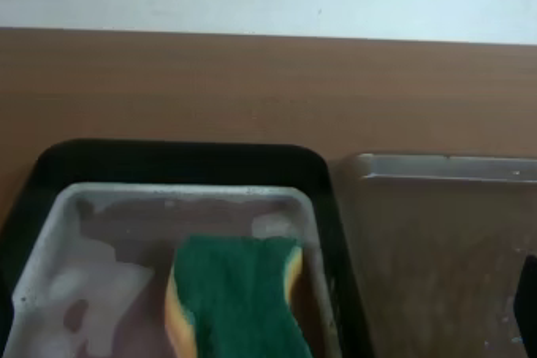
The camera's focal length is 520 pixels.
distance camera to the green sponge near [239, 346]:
23.0 centimetres
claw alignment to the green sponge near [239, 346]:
1.2 centimetres to the left / 12.6 centimetres down
